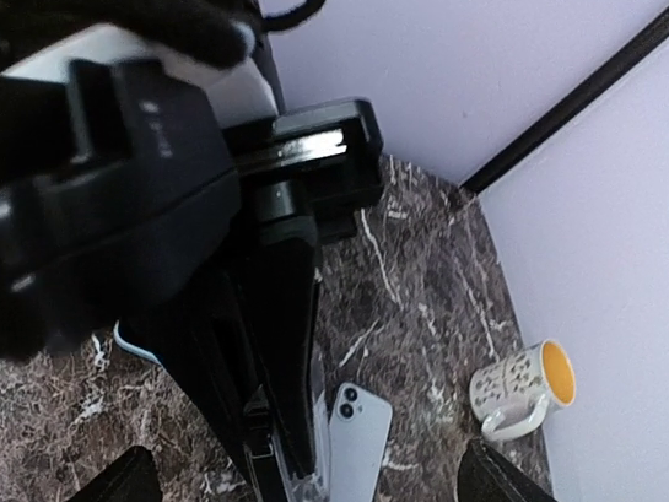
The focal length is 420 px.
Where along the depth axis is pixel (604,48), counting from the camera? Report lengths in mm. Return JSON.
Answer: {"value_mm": 583}
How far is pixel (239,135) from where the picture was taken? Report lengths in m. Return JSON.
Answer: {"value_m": 0.103}
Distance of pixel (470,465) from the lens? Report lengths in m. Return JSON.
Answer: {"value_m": 0.085}
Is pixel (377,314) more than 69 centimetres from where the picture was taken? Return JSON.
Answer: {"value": false}
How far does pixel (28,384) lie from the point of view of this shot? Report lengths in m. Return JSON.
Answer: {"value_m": 0.247}
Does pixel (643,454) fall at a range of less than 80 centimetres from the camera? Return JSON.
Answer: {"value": true}
